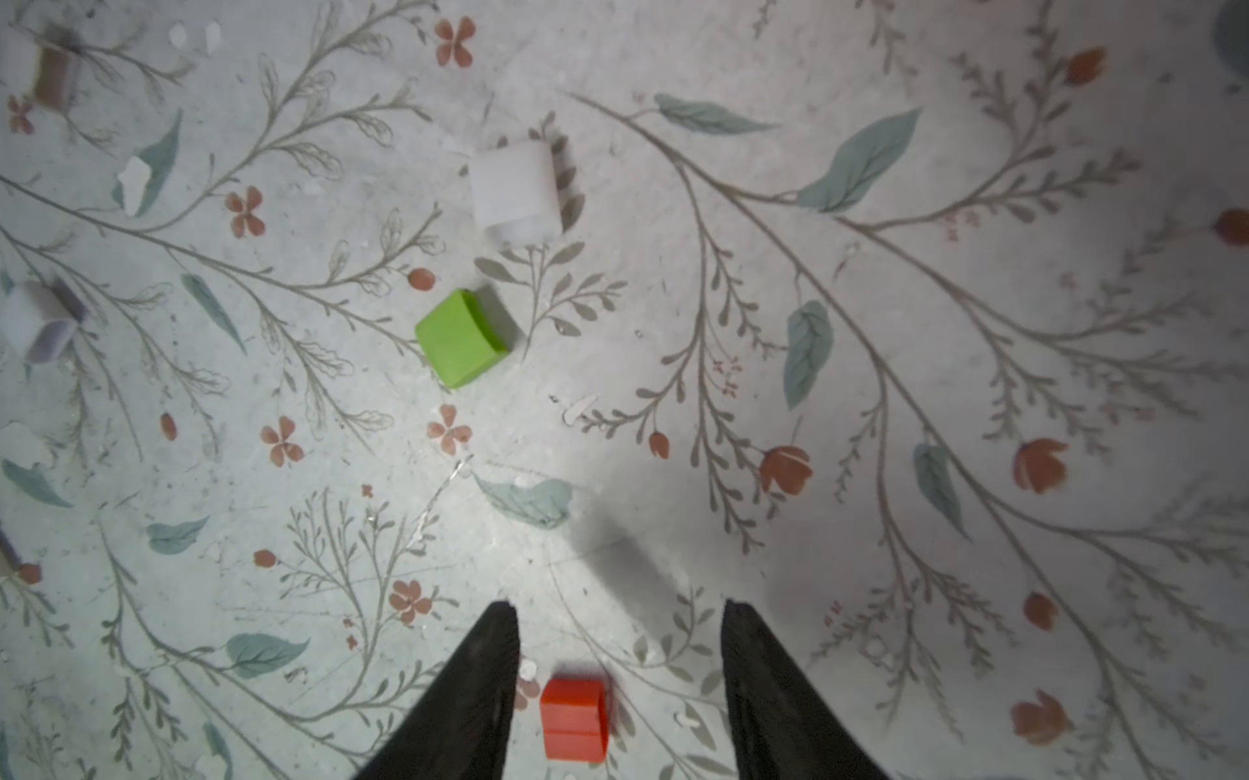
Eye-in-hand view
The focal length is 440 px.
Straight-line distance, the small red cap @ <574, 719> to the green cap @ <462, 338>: 9.8 cm.
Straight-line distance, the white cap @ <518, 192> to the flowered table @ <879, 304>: 8.8 cm.
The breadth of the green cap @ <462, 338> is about 1.8 cm.
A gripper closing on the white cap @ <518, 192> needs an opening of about 2.1 cm.
